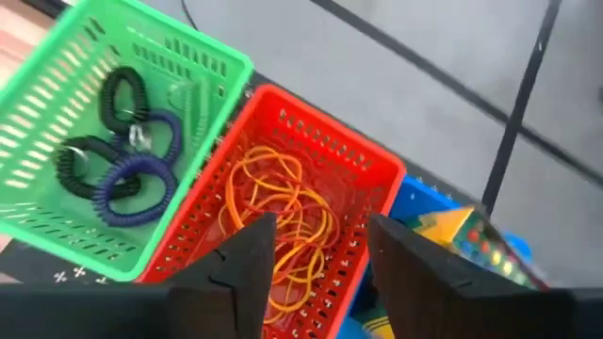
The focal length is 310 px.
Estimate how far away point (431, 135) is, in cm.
139.9
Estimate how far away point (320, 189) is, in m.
0.240
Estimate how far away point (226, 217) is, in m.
0.225
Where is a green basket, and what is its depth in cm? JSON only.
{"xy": [66, 104], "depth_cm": 20.0}
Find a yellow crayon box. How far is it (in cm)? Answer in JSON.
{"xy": [462, 236], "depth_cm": 16.1}
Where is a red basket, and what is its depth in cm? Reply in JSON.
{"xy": [311, 189], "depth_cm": 23.4}
